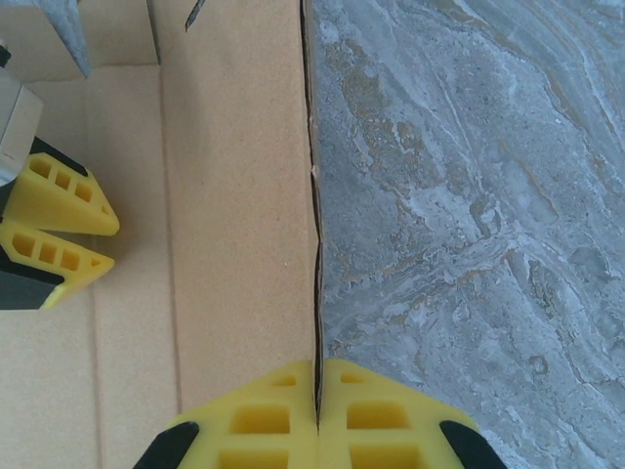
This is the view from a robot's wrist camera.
- the spot at pixel x=69, y=253 camera range: 198 mm
- the spot at pixel x=362, y=358 to the spot at pixel x=266, y=382 dist: 181 mm
- which nearer the spot at pixel x=193, y=57 vs the spot at pixel x=610, y=59: The spot at pixel x=193, y=57
- sensor-to-spot at pixel x=362, y=358 distance: 248 mm
- range the spot at pixel x=571, y=52 to the spot at pixel x=610, y=59: 29 mm
- estimated depth of the spot at pixel x=266, y=382: 79 mm
- sensor-to-spot at pixel x=133, y=88 distance: 249 mm
